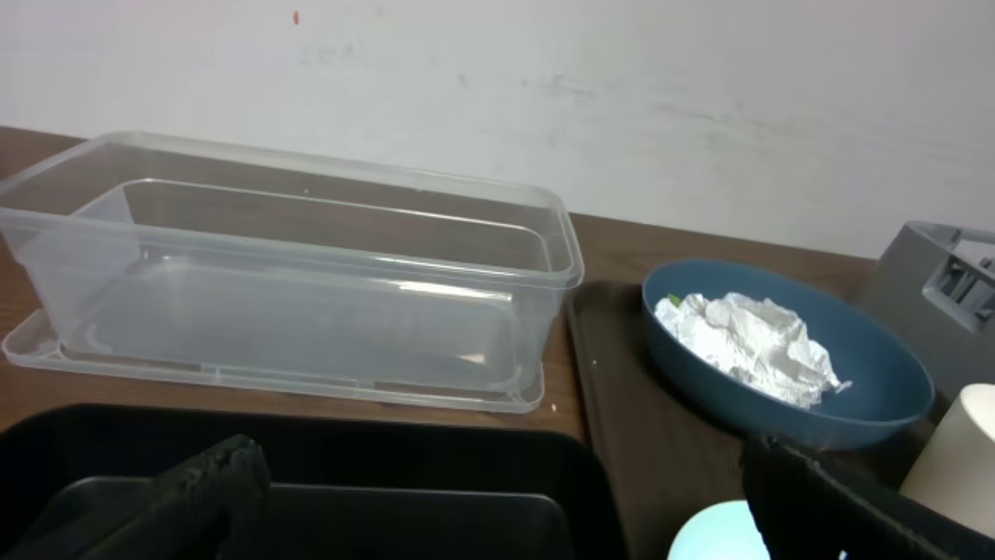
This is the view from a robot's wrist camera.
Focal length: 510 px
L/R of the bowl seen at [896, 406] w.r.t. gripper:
right
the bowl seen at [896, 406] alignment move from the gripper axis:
right by 269 mm; down by 155 mm
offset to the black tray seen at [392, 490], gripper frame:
left by 56 mm; down by 142 mm; forward by 117 mm
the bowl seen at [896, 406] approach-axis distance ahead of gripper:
198 mm
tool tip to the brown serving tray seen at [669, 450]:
259 mm
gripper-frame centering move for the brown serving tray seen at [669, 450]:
right by 106 mm; down by 164 mm
